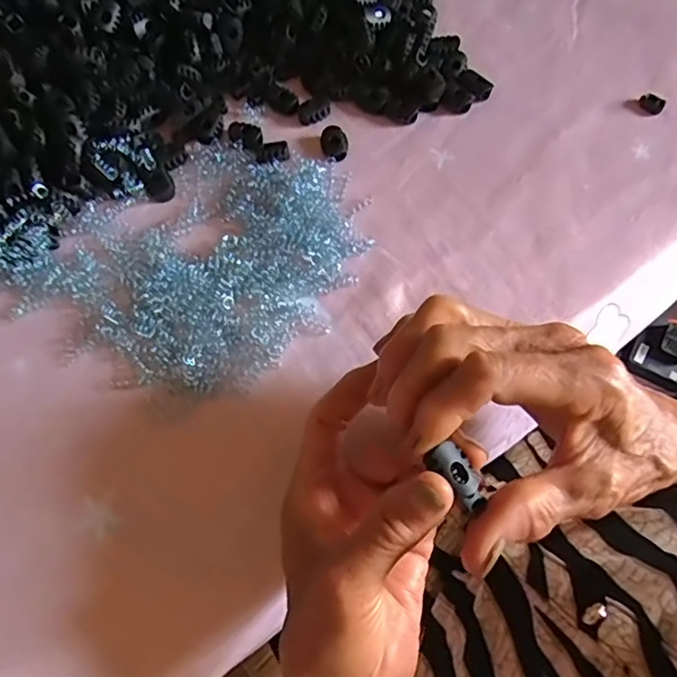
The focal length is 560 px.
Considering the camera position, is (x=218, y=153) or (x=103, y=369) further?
(x=218, y=153)

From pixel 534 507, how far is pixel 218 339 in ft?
0.614

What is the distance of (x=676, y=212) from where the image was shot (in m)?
0.346

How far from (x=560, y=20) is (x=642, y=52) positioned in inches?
2.41

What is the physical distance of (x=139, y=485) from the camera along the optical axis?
0.970 ft

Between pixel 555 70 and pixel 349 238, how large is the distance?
0.193m

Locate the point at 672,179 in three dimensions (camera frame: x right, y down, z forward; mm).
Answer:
(209, -100, 352)

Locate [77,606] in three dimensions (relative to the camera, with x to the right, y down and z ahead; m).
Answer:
(-0.127, 0.131, 0.274)

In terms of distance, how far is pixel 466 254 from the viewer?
33.5 cm

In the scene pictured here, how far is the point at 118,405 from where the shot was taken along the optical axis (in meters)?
0.309

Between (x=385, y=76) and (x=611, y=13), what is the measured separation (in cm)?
18.1

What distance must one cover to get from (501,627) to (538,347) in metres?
0.173

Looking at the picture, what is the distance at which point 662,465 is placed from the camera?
0.223 metres

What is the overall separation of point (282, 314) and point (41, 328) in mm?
141

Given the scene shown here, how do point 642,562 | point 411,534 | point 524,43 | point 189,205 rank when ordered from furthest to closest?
point 524,43 > point 189,205 > point 642,562 > point 411,534

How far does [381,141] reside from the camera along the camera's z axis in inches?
14.55

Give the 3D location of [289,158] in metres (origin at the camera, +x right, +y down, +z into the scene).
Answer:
(-0.031, -0.115, 0.359)

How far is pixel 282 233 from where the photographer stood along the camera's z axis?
0.335 meters

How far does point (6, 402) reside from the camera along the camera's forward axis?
313 millimetres

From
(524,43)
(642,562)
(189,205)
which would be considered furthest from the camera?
(524,43)

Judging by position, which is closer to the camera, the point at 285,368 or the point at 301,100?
the point at 285,368

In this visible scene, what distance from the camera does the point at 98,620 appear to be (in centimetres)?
27.3

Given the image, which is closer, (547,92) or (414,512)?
(414,512)
